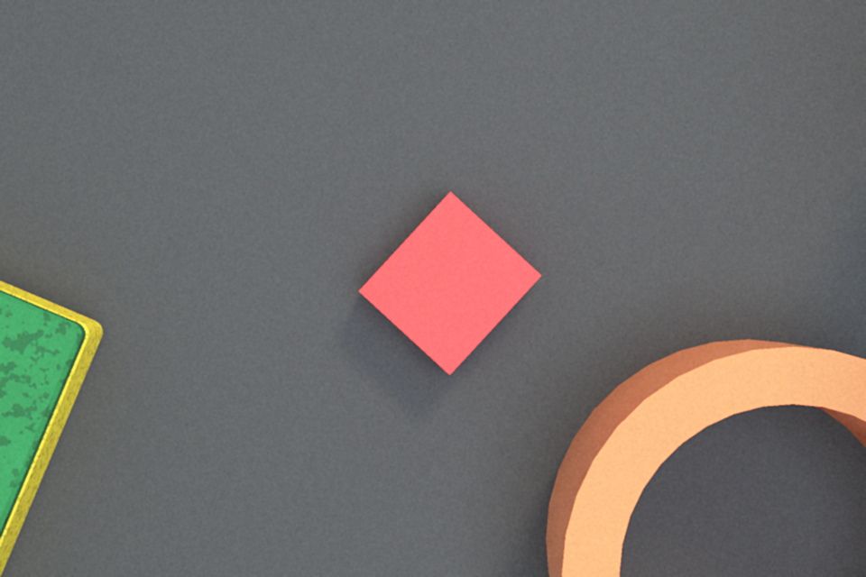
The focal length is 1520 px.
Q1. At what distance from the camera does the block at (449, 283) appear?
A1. approximately 36.7 cm

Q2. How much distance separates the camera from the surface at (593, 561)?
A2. approximately 33.5 cm

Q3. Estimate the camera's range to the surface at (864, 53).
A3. approximately 38.3 cm

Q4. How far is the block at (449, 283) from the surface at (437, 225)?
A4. approximately 1.4 cm

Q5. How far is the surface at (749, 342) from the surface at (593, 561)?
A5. approximately 7.2 cm

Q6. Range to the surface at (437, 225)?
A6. approximately 36.7 cm

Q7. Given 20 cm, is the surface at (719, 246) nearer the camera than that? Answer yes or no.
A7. no

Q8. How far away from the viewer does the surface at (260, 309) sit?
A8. approximately 38.3 cm

